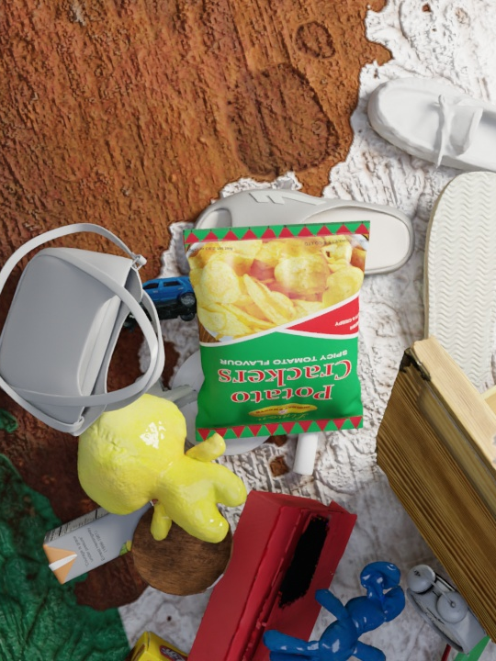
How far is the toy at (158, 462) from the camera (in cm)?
89.5
